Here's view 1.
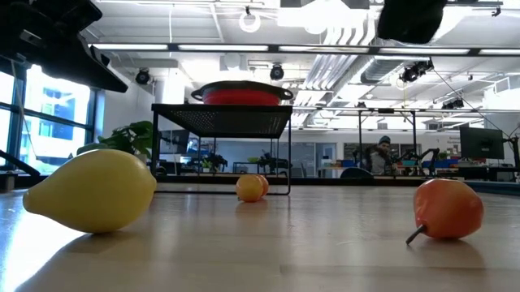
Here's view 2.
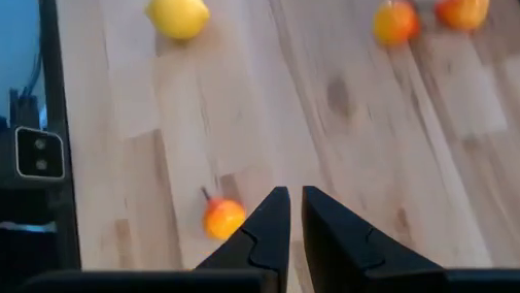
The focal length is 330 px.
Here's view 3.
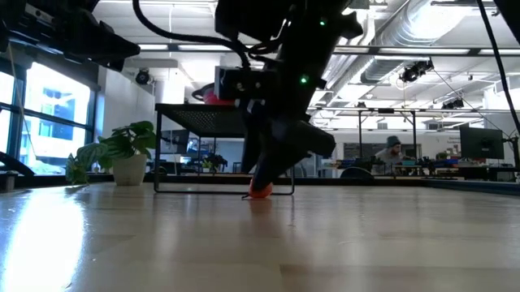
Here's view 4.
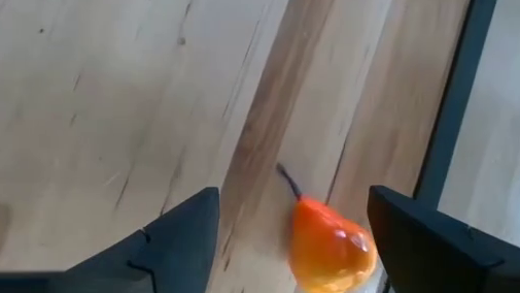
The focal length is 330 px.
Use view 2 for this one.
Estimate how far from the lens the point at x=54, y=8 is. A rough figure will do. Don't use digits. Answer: fourteen inches
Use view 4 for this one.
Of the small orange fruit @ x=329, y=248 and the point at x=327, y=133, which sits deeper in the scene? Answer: the point at x=327, y=133
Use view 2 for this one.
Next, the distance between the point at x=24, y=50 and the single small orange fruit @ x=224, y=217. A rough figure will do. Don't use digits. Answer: eleven inches
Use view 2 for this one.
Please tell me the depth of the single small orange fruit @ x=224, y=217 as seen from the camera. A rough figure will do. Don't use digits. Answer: ten inches
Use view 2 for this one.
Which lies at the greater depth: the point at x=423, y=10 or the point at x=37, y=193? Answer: the point at x=37, y=193
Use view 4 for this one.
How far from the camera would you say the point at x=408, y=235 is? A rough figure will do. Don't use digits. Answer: three inches
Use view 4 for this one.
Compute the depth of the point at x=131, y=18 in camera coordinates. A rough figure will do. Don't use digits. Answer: four inches
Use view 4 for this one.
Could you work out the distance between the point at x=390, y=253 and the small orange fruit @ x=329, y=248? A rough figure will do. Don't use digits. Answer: one inch
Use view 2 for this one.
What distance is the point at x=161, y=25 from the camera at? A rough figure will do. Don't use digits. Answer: eleven inches
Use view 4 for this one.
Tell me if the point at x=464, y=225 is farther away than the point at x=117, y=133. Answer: no
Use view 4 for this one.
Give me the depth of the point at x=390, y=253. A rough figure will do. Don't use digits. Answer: four inches
